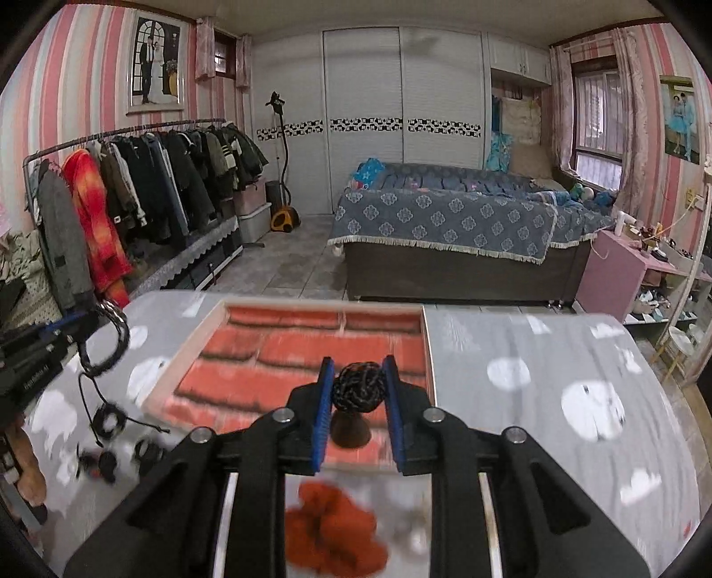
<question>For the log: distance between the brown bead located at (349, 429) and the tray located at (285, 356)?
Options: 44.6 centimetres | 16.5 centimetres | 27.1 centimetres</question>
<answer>27.1 centimetres</answer>
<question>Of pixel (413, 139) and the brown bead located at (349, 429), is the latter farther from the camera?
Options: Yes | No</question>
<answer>No</answer>
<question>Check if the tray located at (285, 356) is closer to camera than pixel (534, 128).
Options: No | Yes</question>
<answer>Yes</answer>
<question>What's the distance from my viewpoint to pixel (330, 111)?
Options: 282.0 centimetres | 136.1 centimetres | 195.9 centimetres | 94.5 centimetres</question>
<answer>282.0 centimetres</answer>
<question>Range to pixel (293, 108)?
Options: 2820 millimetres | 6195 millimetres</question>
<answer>2820 millimetres</answer>
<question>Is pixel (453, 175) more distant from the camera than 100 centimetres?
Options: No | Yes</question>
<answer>Yes</answer>
